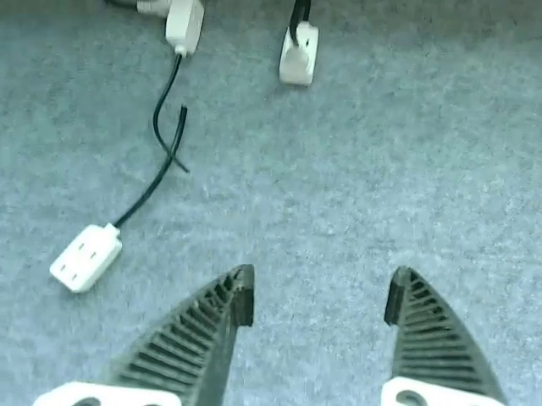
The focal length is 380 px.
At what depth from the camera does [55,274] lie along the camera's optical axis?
29.5 centimetres

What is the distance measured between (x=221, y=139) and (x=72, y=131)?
0.412 ft

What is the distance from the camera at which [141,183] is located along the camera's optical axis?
0.317m

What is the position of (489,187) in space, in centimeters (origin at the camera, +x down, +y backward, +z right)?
(-1.3, -32.3, 17.5)

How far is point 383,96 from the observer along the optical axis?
33.5cm

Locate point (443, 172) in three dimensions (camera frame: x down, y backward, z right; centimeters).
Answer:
(-2.6, -32.4, 13.7)

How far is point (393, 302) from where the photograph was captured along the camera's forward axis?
0.113 metres

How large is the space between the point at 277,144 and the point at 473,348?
25.7 cm

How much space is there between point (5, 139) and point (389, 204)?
1.072 feet

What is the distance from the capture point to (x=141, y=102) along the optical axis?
0.331 metres

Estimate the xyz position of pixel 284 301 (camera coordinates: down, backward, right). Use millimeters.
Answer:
(78, -303, 3)

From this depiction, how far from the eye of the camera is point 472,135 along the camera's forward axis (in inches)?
13.00

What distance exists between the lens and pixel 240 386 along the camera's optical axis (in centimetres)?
29.3

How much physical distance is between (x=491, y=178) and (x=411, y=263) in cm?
10.1

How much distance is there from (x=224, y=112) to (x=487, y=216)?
0.238 m

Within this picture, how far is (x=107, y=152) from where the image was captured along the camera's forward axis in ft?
1.055

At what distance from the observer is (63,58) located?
33.8cm

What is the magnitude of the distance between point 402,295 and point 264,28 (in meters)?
0.304
